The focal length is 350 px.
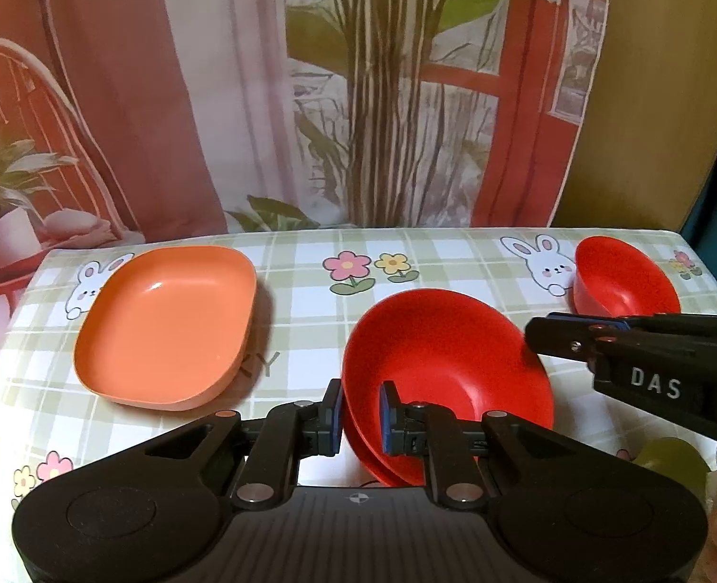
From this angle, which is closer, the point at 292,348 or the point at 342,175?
the point at 292,348

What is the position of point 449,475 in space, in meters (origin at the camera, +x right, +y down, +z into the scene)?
(0.018, 0.036, 0.062)

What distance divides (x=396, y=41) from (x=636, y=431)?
0.334 metres

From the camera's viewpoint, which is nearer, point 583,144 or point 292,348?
point 292,348

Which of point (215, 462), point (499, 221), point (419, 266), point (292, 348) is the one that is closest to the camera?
point (215, 462)

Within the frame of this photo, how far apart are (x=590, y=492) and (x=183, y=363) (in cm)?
22.8

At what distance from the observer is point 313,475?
172 mm

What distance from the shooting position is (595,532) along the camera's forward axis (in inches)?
1.52

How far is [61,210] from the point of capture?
26.3cm

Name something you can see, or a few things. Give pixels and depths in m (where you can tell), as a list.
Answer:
- wide red bowl [452, 367]: 0.191 m
- green dish [669, 462]
- tablecloth [318, 315]: 0.251 m
- orange plate [164, 325]: 0.232 m

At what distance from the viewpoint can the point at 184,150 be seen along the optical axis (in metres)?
0.263

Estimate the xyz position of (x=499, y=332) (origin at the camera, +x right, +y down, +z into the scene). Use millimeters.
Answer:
(76, 22, 181)

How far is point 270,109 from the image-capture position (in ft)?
0.827

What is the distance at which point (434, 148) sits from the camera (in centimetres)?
30.0

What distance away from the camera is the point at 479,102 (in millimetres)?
266

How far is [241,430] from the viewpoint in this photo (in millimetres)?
86

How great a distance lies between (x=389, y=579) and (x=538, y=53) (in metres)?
0.346
